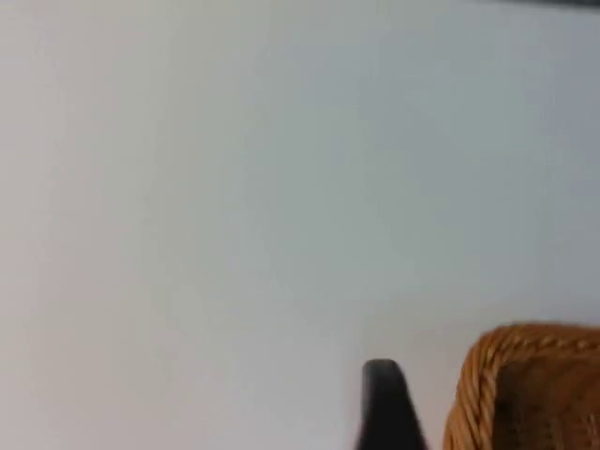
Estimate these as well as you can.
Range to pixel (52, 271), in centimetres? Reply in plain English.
The range from the camera to pixel (52, 271) is 27.8 centimeters.

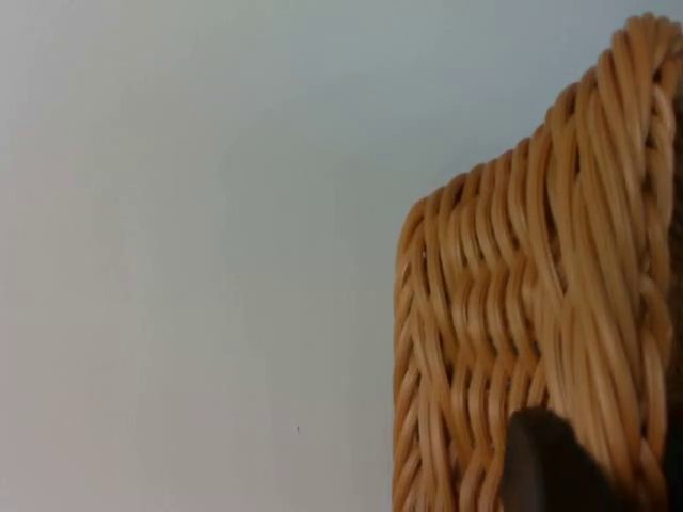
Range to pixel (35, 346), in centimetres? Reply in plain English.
The range from the camera to pixel (35, 346) is 23.6 centimeters.

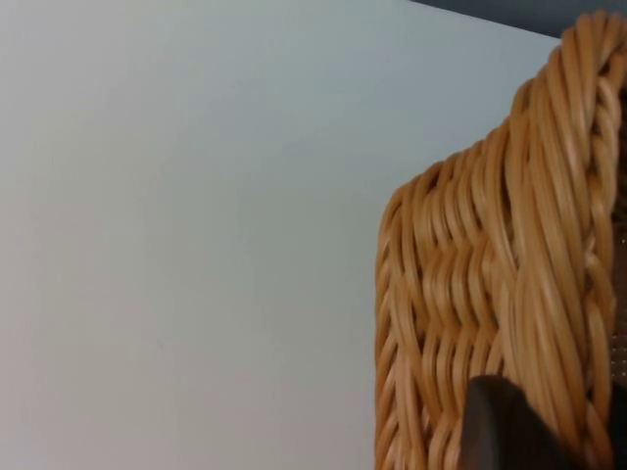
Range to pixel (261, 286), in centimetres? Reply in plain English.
The range from the camera to pixel (261, 286) is 32.4 centimeters.

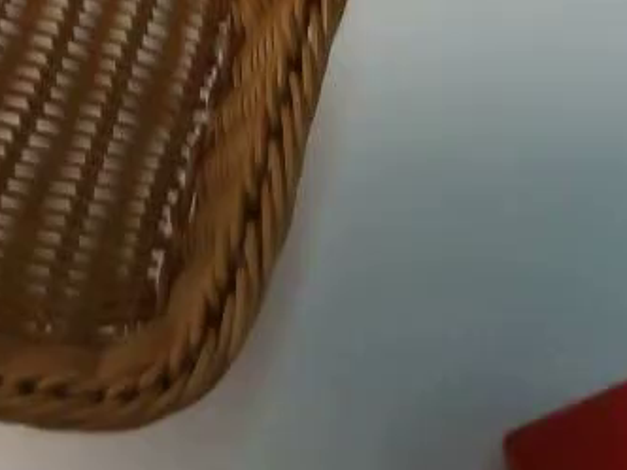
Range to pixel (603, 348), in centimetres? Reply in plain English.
The range from the camera to pixel (603, 348) is 40.5 centimeters.

